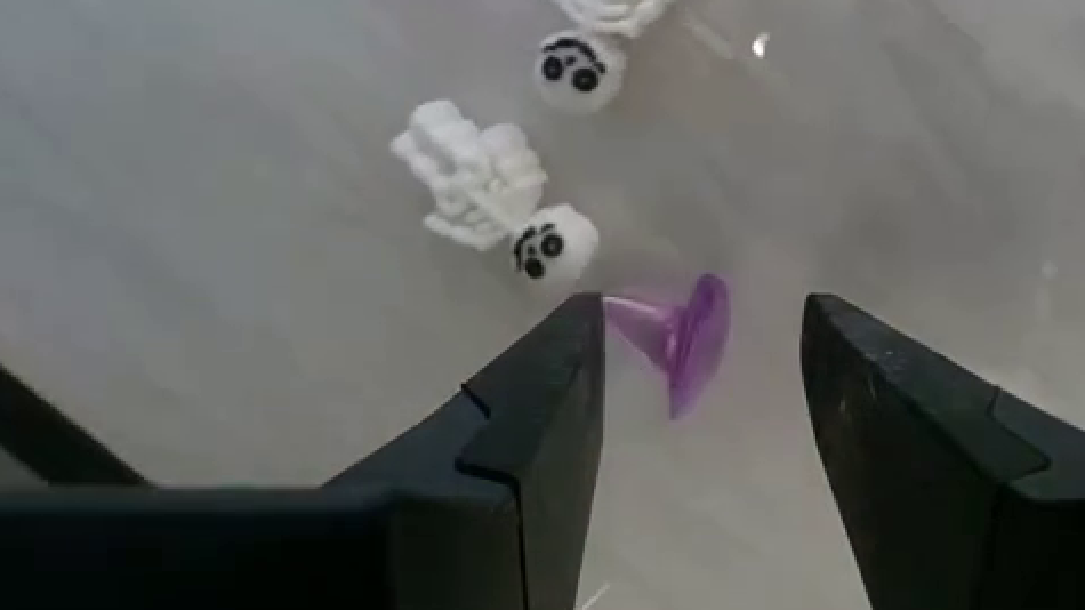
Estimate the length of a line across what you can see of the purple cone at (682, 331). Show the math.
Real span ≈ 1.7 cm
Edges: (646, 356), (730, 300)
Span in the image = √((730 - 646)² + (356 - 300)²) = 101 px
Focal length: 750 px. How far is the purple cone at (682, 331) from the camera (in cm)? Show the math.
Depth = focal length · real span / span in the image = 750 · 1.7 / 101 = 12.6 cm
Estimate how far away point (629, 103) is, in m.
0.111
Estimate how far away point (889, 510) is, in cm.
8.0
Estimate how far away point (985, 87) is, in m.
0.099
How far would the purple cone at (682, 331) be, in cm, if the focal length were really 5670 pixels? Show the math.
Depth = focal length · real span / span in the image = 5670 · 1.7 / 101 = 95.4 cm
